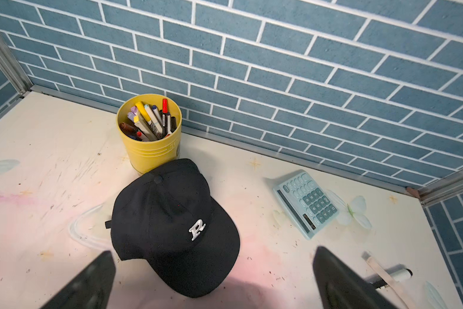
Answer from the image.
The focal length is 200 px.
Input: How far from the camera would you say the yellow cup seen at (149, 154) is?
Output: 37.4 centimeters.
Input: does the tool need to go right to center on the marker seen at (141, 125)
Yes or no?
Output: No.
Input: I need the approach-axis distance from the fingertips to the marker seen at (141, 125).
Output: 29.5 centimeters.
Input: Are my fingertips within 60 centimeters of the black cap? Yes or no?
Output: Yes.
Input: Is the yellow cup rightward of where the gripper currently is? Yes or no?
Output: No.
